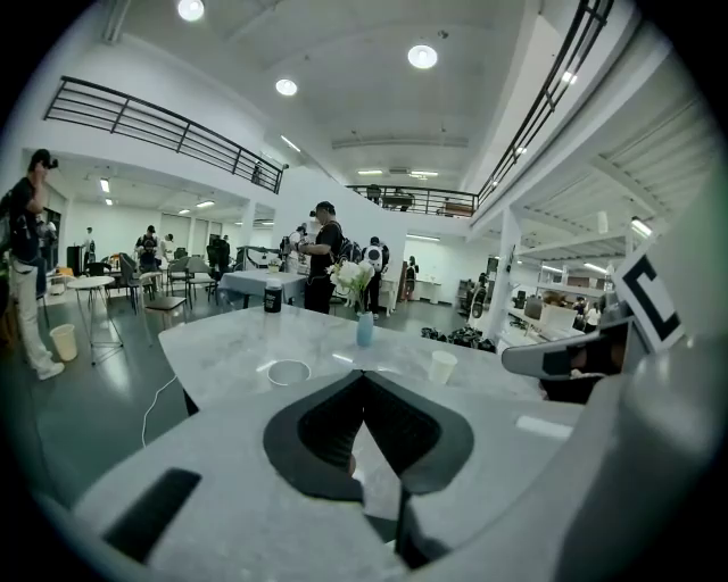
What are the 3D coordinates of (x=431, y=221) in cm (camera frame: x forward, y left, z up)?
(484.8, -205.1, 199.8)

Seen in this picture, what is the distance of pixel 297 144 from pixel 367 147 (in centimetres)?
274.6

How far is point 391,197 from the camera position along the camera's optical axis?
5.283m

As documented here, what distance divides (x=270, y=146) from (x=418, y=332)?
647.7 cm

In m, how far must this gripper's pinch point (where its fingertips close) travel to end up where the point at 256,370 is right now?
0.400

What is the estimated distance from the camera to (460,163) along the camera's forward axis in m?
5.459

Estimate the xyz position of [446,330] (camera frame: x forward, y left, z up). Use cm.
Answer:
(315.9, -162.7, -86.2)

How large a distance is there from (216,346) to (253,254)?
3.927 m

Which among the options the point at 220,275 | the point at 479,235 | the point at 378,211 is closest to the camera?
the point at 220,275

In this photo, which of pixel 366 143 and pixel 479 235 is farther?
pixel 366 143

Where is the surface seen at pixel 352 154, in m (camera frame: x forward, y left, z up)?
(6.170, 0.503, 5.580)

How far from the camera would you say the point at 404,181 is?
6.611 meters

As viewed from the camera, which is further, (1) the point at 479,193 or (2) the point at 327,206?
(1) the point at 479,193

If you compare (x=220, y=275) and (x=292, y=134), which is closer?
(x=220, y=275)

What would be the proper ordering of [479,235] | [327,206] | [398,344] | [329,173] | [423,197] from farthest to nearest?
[329,173], [423,197], [479,235], [327,206], [398,344]

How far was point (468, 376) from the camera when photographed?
1.491 ft

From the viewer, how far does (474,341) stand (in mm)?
2277

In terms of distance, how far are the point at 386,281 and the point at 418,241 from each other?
2.937 metres

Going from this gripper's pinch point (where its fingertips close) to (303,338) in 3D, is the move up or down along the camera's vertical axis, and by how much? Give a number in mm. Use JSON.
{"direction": "down", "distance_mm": 130}

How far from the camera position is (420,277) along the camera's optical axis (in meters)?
5.685

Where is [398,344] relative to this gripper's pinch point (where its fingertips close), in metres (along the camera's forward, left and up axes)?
(0.531, -0.126, -0.173)

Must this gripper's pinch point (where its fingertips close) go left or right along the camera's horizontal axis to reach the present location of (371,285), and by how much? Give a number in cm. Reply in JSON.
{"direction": "right", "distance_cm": 12.7}

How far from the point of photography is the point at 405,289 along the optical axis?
5.389m

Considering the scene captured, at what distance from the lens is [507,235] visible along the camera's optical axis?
7.467 ft

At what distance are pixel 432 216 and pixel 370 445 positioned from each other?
5595 millimetres

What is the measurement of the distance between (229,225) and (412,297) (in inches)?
256.14

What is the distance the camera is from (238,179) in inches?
129.67
